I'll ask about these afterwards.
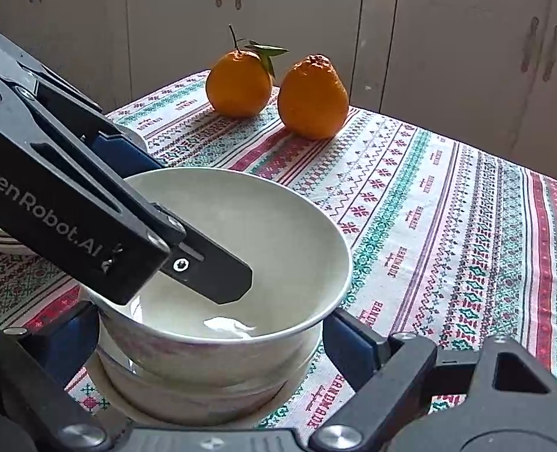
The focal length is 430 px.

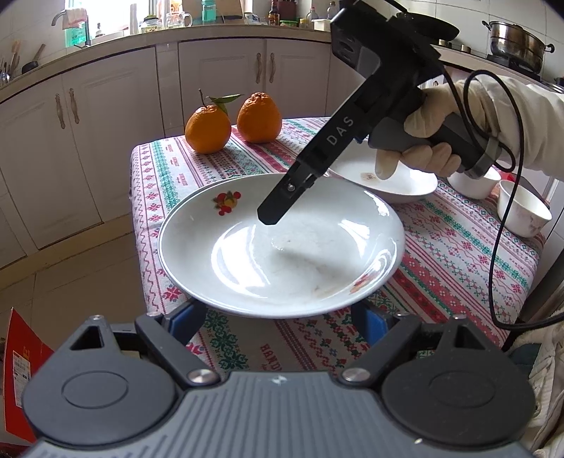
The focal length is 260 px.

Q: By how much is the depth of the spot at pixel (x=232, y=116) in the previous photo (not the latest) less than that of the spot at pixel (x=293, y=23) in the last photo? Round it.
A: 63 cm
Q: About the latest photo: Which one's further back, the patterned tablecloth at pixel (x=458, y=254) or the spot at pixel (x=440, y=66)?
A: The patterned tablecloth at pixel (x=458, y=254)
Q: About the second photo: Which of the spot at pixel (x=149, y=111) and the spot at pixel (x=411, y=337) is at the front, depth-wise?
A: The spot at pixel (x=411, y=337)
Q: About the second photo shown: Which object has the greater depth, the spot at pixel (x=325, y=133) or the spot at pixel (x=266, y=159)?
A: The spot at pixel (x=266, y=159)
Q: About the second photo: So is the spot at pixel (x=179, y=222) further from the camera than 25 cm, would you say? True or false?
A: False
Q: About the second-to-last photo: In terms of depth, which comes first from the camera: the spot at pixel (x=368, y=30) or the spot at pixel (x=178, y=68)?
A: The spot at pixel (x=368, y=30)
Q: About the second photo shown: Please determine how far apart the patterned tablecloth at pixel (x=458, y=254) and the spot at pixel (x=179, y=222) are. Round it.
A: 28 cm
